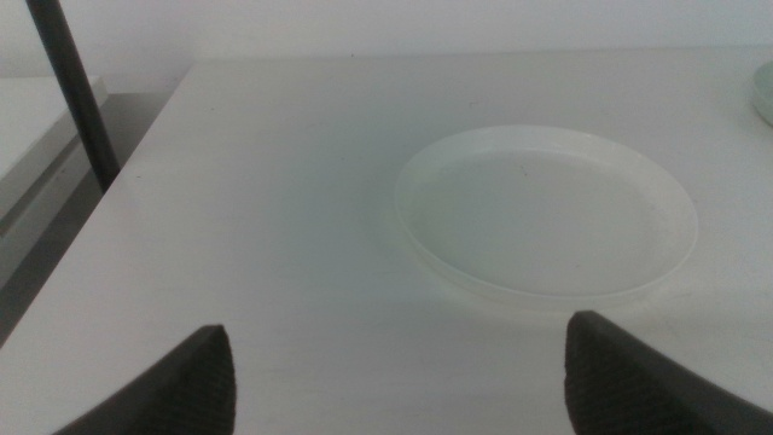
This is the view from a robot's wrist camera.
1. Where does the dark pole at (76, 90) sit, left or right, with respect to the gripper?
left
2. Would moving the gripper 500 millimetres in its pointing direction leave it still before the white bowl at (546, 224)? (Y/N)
N
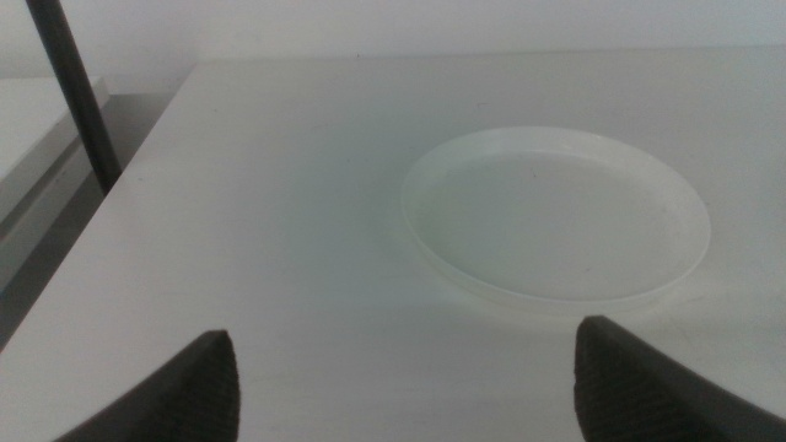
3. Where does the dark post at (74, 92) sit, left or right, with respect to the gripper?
left
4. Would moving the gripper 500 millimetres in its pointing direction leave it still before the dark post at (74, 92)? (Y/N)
N
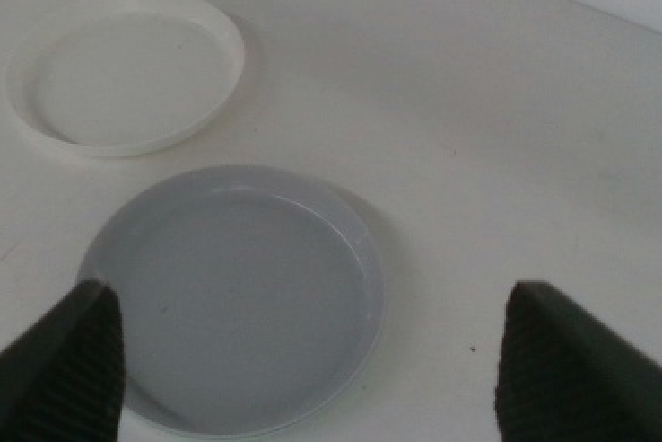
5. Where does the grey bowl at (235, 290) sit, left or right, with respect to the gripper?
left
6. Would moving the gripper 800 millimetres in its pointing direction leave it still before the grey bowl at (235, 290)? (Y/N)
N
